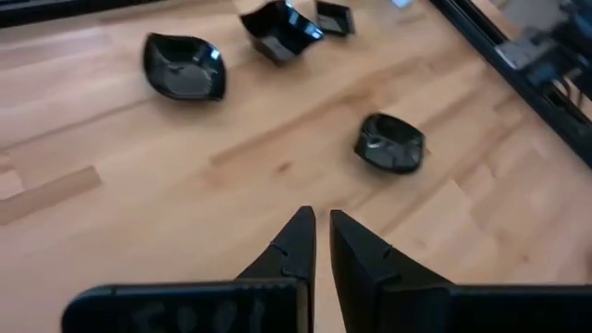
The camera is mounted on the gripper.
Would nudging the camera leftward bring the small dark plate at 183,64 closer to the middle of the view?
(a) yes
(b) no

a

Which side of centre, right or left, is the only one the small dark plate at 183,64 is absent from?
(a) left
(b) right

b

